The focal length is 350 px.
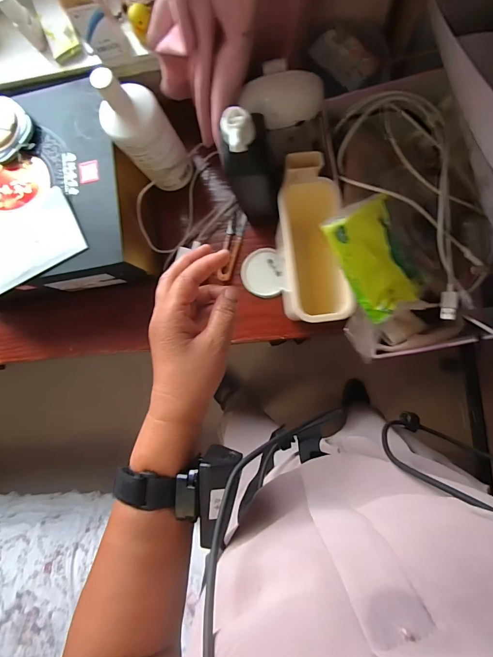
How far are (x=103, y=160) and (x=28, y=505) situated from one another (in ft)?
3.319

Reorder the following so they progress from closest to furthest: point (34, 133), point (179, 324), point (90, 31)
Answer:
point (179, 324)
point (90, 31)
point (34, 133)

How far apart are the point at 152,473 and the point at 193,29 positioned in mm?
359

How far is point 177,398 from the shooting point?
0.273 m

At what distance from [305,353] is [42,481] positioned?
1.398m

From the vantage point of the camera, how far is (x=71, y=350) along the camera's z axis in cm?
55.9

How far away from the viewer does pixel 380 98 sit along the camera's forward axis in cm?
36.7

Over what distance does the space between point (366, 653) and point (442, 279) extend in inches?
13.11

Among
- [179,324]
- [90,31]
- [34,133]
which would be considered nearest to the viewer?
[179,324]

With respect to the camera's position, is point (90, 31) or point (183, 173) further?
point (183, 173)

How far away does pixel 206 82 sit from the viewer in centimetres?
35.5

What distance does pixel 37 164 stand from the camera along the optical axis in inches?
17.60

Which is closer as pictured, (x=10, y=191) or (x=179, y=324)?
(x=179, y=324)

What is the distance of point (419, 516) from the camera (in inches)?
8.14

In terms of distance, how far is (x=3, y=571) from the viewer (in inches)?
34.44

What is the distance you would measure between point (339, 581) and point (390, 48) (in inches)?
21.29

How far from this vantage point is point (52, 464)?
68.68 inches

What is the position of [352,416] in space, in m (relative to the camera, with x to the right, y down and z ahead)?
(0.237, 0.196, 0.795)

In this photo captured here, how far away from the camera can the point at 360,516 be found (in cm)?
22.5

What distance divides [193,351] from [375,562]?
0.174 metres

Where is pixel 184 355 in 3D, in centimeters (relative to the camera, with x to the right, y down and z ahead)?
(-4.7, 2.1, 27.5)

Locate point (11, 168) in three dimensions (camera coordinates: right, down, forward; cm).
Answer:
(-30.2, -20.6, 45.6)
